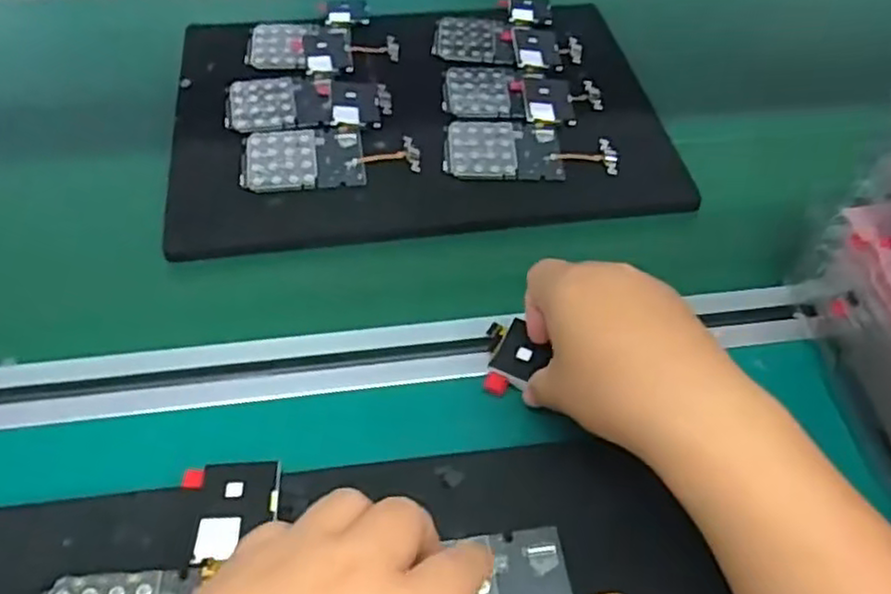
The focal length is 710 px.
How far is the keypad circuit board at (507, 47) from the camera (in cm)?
56.6
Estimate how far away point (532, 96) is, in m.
0.522
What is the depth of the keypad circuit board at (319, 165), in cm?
48.0
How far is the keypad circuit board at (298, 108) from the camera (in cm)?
51.4
